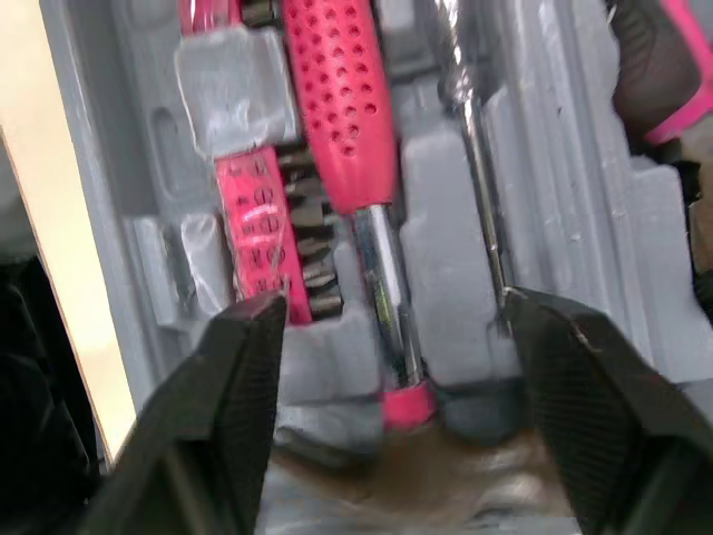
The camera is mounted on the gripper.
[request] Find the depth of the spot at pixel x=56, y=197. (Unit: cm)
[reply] Its depth is about 13.6cm.
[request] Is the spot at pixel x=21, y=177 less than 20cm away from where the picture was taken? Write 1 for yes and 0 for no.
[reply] 1
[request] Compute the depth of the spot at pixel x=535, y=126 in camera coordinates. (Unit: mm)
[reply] 99mm from the camera.
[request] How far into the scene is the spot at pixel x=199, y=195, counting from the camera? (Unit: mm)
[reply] The spot at pixel x=199, y=195 sits about 118mm away.
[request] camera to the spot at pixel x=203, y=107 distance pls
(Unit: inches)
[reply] 4.4in from the camera.
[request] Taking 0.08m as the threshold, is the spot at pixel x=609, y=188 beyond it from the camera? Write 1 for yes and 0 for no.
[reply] 1
